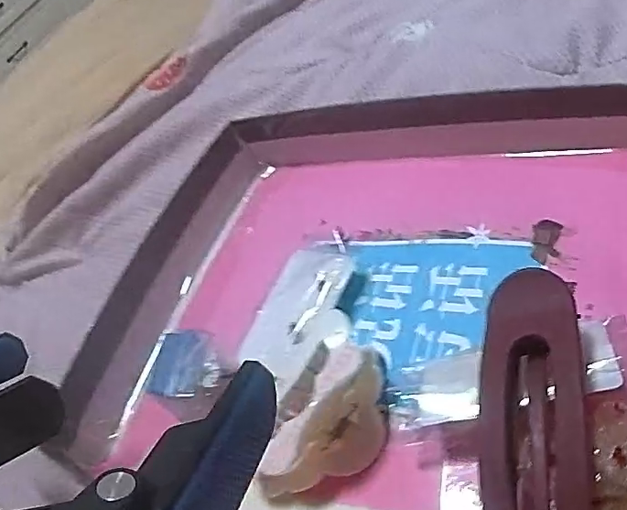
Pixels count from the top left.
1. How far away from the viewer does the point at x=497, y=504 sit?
14.4 cm
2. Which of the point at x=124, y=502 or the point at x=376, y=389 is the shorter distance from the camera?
the point at x=124, y=502
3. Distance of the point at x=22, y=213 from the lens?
45.4 cm
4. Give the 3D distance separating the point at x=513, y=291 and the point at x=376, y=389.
6.4 cm
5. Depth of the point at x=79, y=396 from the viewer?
26.5 cm
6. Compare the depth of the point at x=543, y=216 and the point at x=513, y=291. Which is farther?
the point at x=543, y=216
